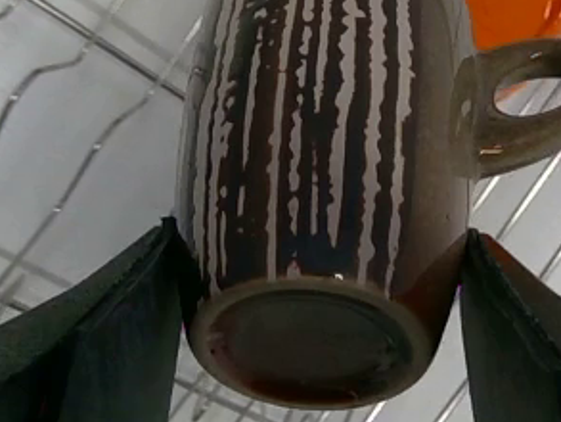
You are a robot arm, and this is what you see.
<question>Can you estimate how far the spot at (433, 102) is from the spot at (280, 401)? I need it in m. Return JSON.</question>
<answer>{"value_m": 0.064}</answer>
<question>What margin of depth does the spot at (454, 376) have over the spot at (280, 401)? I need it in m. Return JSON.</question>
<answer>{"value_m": 0.281}</answer>
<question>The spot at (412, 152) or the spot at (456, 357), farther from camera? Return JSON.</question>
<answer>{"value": "spot at (456, 357)"}</answer>
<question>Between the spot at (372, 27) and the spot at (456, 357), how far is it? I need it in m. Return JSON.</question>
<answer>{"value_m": 0.327}</answer>
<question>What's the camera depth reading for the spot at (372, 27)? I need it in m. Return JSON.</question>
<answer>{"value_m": 0.130}</answer>
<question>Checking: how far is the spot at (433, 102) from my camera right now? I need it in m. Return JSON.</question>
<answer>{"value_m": 0.130}</answer>
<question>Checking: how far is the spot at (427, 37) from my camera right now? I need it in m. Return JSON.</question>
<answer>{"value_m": 0.134}</answer>
